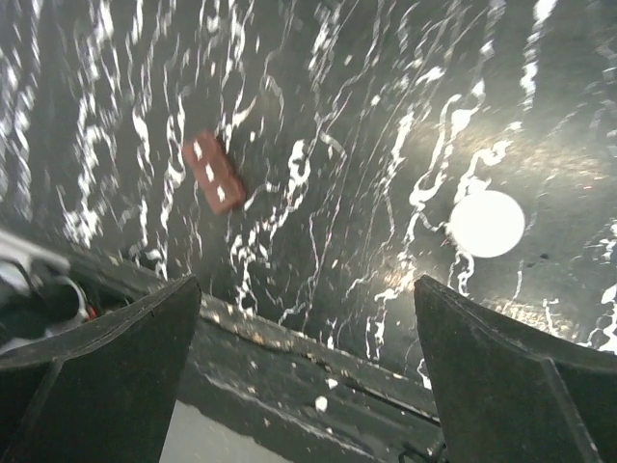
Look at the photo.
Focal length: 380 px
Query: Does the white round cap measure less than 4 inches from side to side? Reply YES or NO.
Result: YES
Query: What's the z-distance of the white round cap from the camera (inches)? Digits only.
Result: 10.2
